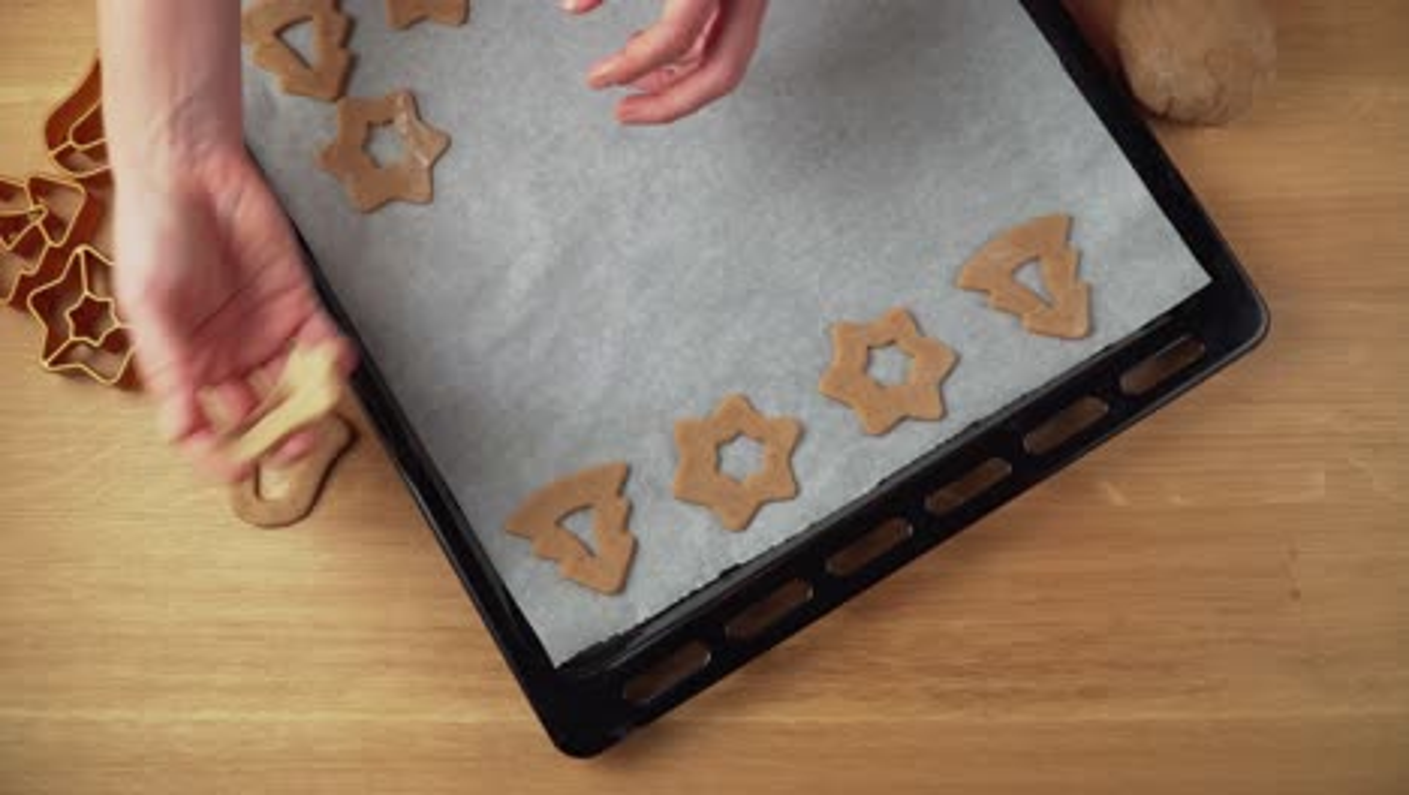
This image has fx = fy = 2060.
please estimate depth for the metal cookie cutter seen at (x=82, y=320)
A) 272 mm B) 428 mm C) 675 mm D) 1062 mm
D
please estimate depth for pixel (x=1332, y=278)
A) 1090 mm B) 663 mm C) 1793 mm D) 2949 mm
A
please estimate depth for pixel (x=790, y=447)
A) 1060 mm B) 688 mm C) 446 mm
A
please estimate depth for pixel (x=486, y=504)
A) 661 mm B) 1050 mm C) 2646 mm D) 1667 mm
B
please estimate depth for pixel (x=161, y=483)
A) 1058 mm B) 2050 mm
A
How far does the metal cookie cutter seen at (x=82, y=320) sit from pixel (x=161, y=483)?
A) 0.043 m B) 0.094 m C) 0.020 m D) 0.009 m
B
